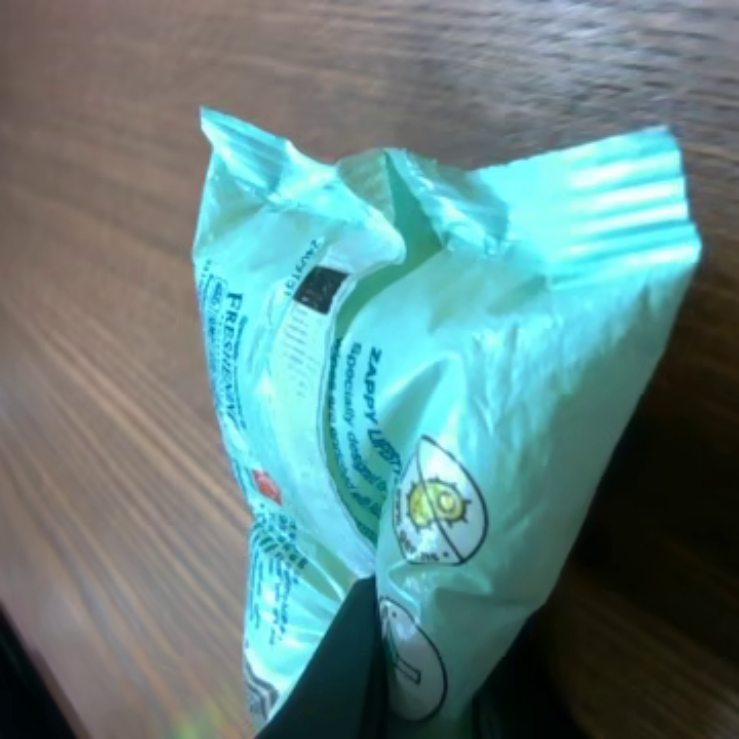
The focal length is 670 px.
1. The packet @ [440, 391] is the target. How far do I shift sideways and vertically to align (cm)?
Move 0cm right and 4cm up to align with the packet @ [440, 391].
